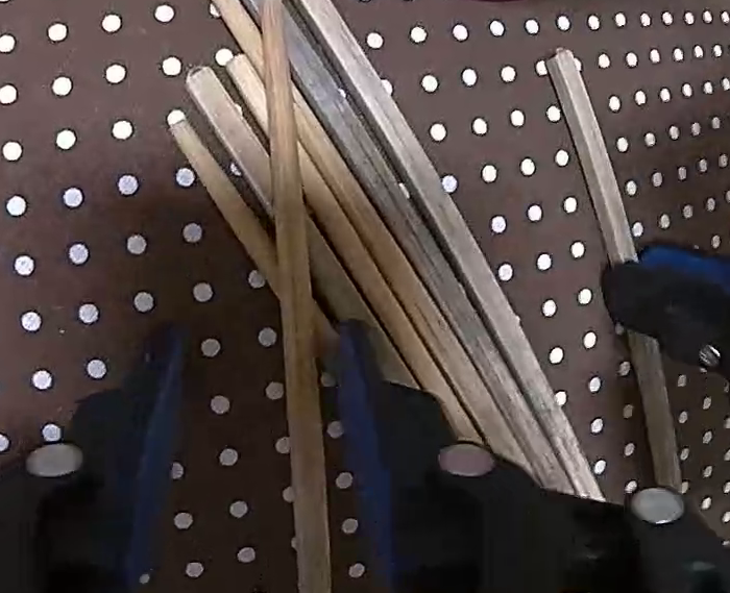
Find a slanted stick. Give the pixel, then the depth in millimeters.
(287, 183), 125mm

